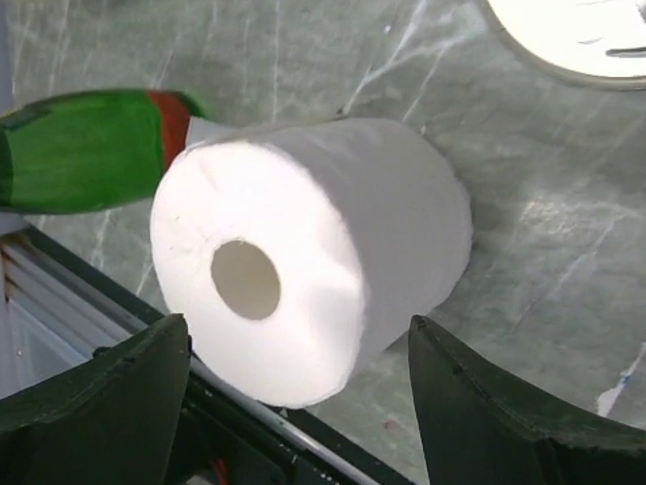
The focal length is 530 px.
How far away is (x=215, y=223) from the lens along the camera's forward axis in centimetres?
20.9

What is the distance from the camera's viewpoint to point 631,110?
0.206 meters

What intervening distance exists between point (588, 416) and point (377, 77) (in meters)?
0.213

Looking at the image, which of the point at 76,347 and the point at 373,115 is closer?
the point at 373,115

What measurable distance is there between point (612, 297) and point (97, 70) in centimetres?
36.1

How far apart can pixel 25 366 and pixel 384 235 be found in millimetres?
586

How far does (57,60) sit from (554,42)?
39.8 centimetres

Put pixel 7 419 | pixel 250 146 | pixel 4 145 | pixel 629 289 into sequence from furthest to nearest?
pixel 4 145, pixel 629 289, pixel 250 146, pixel 7 419

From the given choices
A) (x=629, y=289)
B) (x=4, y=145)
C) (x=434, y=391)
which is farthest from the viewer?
(x=4, y=145)

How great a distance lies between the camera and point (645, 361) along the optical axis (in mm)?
227

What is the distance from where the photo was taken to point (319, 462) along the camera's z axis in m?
0.368

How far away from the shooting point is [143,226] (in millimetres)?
406

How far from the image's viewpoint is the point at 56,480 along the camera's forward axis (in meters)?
0.073

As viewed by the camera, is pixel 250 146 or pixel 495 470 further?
pixel 250 146

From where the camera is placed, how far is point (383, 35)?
0.838 ft

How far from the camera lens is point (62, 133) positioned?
27.3 centimetres

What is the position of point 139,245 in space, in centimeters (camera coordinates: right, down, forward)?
(-14.5, 0.2, 41.7)

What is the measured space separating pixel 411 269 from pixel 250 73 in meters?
0.167

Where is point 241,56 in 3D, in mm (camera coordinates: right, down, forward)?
(-47, -107, 307)

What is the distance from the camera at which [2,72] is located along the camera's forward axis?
472mm

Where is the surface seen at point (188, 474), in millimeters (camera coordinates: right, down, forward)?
(-104, 179, 399)
